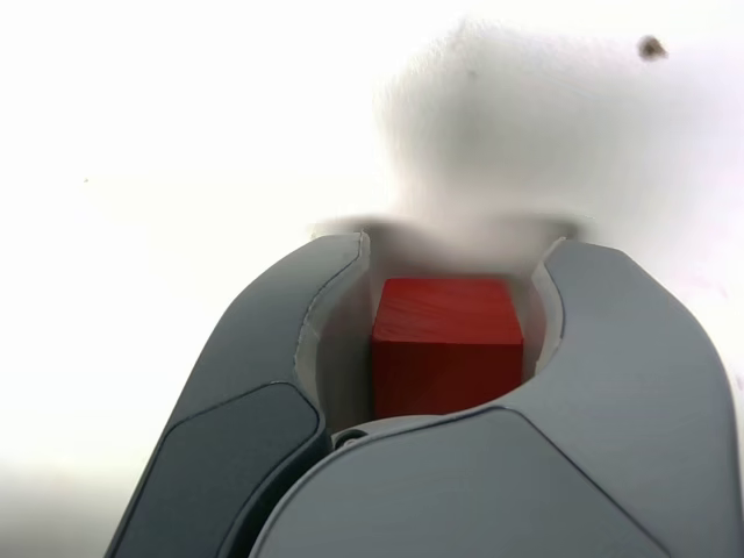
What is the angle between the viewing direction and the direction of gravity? 26 degrees.
